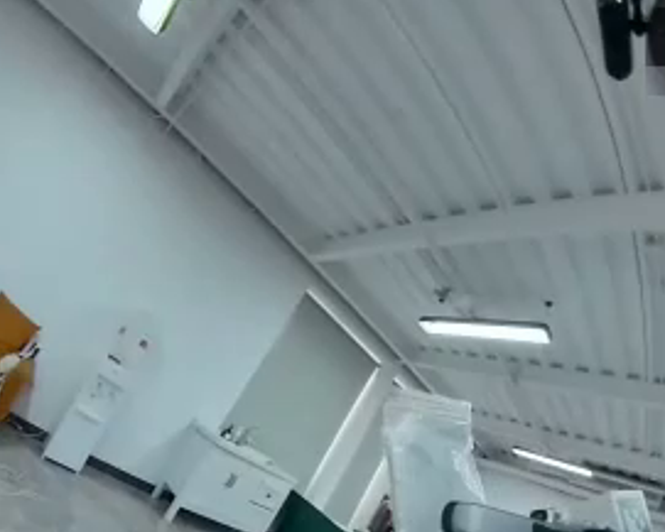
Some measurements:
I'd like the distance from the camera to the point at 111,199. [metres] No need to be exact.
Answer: 2.94
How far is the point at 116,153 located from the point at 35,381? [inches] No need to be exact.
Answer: 79
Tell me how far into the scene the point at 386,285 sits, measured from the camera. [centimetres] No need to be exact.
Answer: 402
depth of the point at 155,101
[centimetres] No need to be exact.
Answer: 309
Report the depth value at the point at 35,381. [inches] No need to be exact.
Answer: 93
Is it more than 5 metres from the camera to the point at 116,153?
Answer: no
